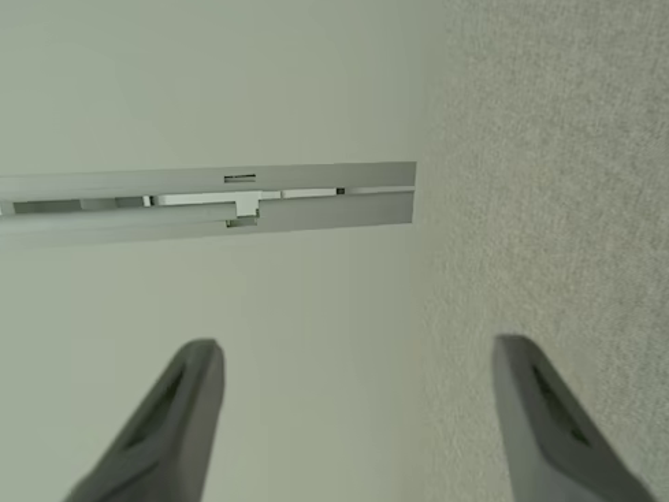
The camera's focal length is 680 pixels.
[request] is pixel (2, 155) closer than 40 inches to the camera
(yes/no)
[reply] Yes.
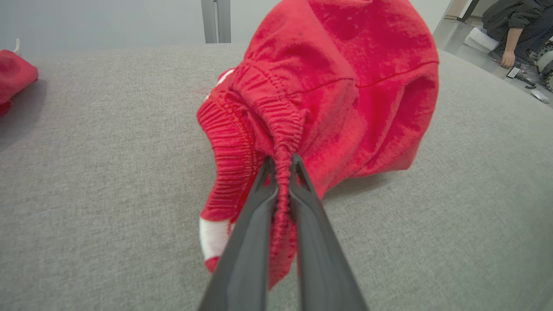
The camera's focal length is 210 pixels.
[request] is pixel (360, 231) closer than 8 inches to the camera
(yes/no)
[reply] Yes.
